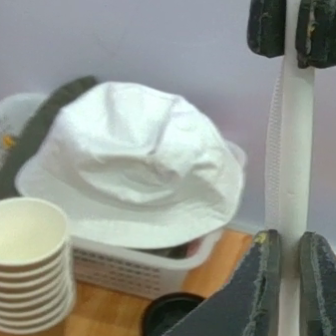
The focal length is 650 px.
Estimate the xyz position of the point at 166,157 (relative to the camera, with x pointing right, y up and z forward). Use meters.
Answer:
(0.001, 0.012, 0.729)

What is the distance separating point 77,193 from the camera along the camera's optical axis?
77.0cm

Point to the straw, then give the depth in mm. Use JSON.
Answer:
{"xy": [293, 135], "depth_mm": 135}

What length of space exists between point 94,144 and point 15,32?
0.276m

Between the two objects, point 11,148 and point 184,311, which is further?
point 11,148

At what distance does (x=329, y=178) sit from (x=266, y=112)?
0.125 meters

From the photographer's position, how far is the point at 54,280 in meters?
0.635

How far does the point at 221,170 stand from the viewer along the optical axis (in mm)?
766

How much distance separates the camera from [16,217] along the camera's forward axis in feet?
2.114

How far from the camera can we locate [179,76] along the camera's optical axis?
0.888 m

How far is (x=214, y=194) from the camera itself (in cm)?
76.0

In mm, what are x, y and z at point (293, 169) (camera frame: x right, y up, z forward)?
(27, 0, 137)

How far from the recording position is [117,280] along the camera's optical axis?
0.791 m

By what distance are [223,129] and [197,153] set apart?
0.179 m

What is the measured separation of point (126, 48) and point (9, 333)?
405 mm

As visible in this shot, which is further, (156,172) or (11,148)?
(11,148)

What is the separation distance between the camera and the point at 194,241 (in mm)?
759
